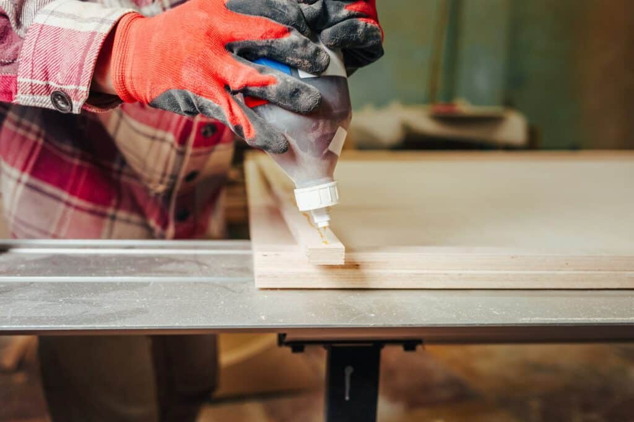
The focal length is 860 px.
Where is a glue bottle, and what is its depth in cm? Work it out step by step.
Pixel: (314, 137)
Edges: (315, 225), (321, 45)
Size in the image = sqrt((321 - 315)**2 + (225 - 45)**2) = 180 px
Actual size ~ 17.1 cm
Distance = focal length * actual size / size in the image = 860 * 17.1 / 180 = 81.7 cm
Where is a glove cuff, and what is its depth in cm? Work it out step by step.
Pixel: (124, 57)
Edges: (122, 99), (125, 15)
Size in the image = sqrt((125 - 122)**2 + (99 - 15)**2) = 84 px
Actual size ~ 8.1 cm
Distance = focal length * actual size / size in the image = 860 * 8.1 / 84 = 82.9 cm
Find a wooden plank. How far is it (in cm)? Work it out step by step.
Pixel: (300, 220)
Edges: (256, 155), (334, 263)
Size in the image = sqrt((334 - 256)**2 + (263 - 155)**2) = 133 px
Actual size ~ 14.6 cm
Distance = focal length * actual size / size in the image = 860 * 14.6 / 133 = 94.4 cm
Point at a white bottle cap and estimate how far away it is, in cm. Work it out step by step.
Pixel: (317, 196)
Edges: (295, 200), (338, 192)
Size in the image = sqrt((338 - 295)**2 + (200 - 192)**2) = 44 px
Actual size ~ 4.3 cm
Distance = focal length * actual size / size in the image = 860 * 4.3 / 44 = 84.0 cm
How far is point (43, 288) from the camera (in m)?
0.88
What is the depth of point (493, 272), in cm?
89.6
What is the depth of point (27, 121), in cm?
113.7
